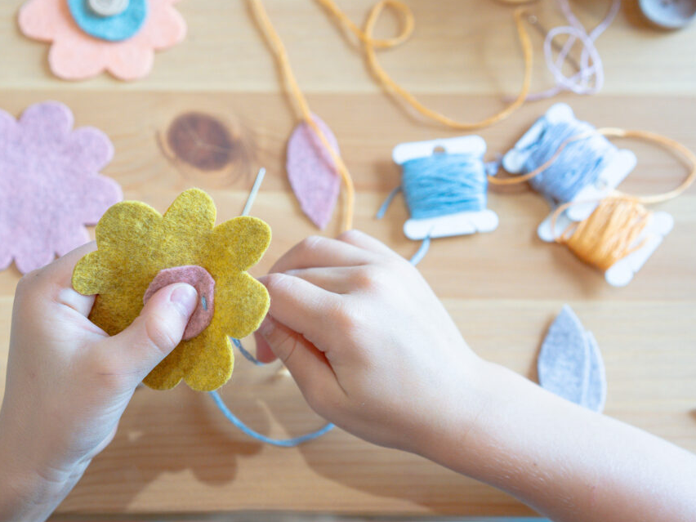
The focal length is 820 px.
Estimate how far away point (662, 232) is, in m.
0.31
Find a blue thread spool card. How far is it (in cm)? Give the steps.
Position in the image: (584, 193)
Edge pixels: (524, 135), (611, 190)
Apparent size = √((611 − 524)² + (190 − 135)²) = 103 px
Actual size ≈ 4.0 cm
Depth = focal length × actual size / apparent size = 820 × 4.0 / 103 = 31.8 cm
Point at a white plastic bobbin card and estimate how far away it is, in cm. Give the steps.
Position in the image: (632, 258)
Edge pixels: (537, 234), (660, 244)
Apparent size = √((660 − 537)² + (244 − 234)²) = 123 px
Actual size ≈ 4.6 cm
Depth = focal length × actual size / apparent size = 820 × 4.6 / 123 = 30.7 cm
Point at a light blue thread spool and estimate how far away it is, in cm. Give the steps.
Position in the image: (440, 189)
Edge pixels: (379, 217), (484, 163)
Apparent size = √((484 − 379)² + (217 − 163)²) = 118 px
Actual size ≈ 4.4 cm
Depth = focal length × actual size / apparent size = 820 × 4.4 / 118 = 30.6 cm
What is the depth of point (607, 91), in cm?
32.2
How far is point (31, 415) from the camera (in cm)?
23.6
